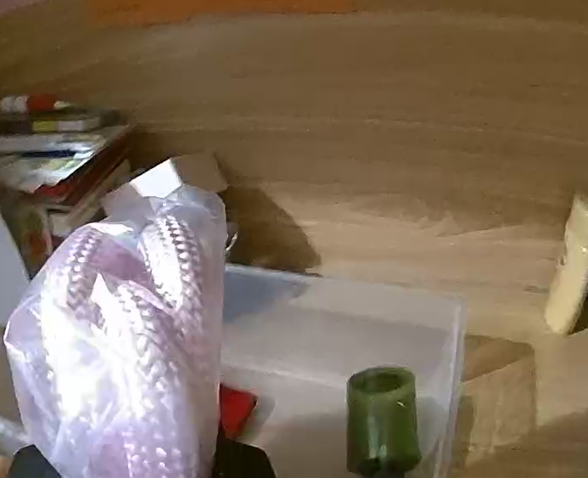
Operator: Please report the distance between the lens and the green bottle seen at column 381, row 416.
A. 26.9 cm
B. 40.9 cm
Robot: A. 26.9 cm
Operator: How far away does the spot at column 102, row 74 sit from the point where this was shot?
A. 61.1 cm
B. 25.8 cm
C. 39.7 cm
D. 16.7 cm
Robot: C. 39.7 cm
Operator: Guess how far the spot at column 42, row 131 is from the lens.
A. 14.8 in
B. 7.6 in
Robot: A. 14.8 in
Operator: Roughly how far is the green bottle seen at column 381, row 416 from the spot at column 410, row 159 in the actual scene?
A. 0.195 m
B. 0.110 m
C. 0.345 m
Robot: A. 0.195 m
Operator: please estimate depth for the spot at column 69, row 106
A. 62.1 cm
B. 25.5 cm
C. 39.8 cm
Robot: C. 39.8 cm
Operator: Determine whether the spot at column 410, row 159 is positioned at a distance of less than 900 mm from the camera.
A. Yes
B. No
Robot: A. Yes
